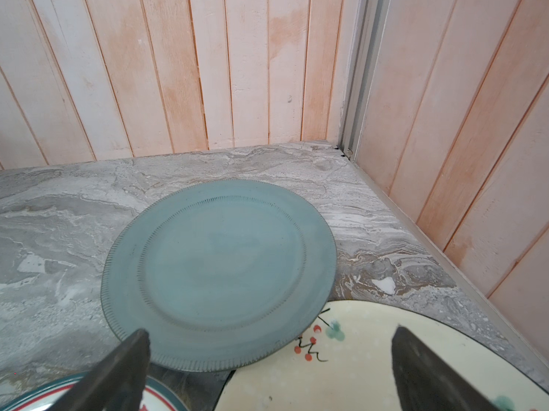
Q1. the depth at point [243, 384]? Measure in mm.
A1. 166 mm

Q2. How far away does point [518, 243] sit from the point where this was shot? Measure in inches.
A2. 10.1 in

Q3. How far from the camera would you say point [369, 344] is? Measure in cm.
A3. 18.7 cm

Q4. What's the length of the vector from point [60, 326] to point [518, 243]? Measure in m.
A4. 0.432 m

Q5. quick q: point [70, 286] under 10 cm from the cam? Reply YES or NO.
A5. NO

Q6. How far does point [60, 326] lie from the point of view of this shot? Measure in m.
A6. 0.209 m

